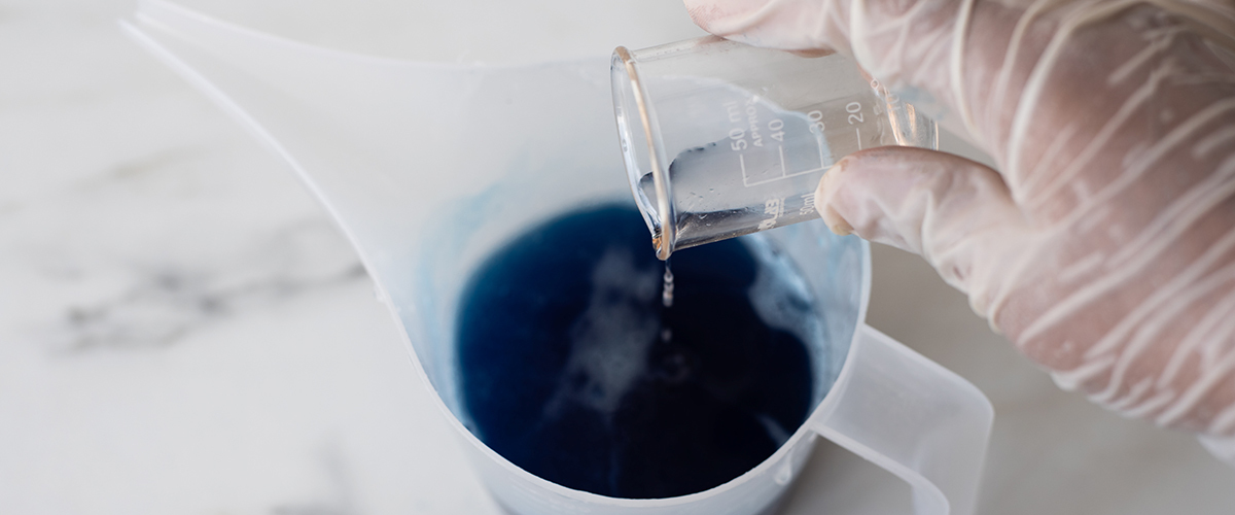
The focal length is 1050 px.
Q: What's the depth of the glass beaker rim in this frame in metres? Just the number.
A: 0.192
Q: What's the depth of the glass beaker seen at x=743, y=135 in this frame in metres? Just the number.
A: 0.200
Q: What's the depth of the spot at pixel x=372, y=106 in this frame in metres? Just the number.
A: 0.244
